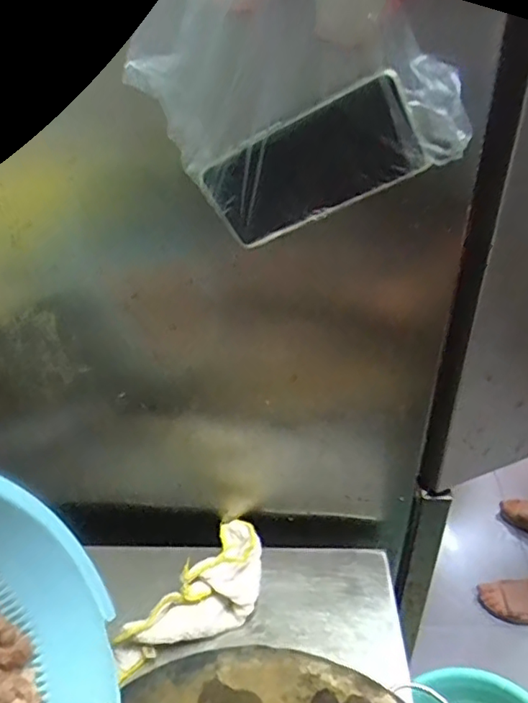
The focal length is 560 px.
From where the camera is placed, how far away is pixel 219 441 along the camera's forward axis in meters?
0.649

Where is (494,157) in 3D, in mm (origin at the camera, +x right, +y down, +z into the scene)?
(178, -151, 433)

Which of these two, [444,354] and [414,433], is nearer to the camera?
[444,354]

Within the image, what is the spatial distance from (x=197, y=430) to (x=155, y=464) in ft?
0.251

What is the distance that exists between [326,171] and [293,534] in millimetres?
530

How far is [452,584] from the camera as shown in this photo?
4.892ft

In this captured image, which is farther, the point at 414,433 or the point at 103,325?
the point at 414,433

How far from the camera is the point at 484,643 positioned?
138.2 cm

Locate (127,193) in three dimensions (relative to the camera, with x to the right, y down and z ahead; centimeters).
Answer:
(-11.6, -13.5, 47.8)

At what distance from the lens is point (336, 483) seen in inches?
26.03

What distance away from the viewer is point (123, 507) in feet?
2.295

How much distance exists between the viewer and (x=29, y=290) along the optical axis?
53.3 centimetres

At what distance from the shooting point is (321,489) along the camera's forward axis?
674 millimetres

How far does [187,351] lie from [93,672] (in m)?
0.306

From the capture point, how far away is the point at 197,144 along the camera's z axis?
412 millimetres

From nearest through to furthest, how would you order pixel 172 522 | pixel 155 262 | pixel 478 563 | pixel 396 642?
pixel 155 262, pixel 396 642, pixel 172 522, pixel 478 563

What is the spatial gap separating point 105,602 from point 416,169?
1.506ft

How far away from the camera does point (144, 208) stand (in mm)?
483

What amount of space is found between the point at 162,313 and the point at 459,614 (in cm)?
127.2

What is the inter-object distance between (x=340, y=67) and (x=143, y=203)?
0.194 metres

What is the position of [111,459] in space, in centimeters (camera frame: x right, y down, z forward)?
(-18.0, 12.8, 66.4)

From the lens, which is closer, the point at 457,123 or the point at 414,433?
the point at 457,123

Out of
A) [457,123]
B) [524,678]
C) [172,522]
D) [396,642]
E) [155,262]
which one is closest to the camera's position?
[457,123]
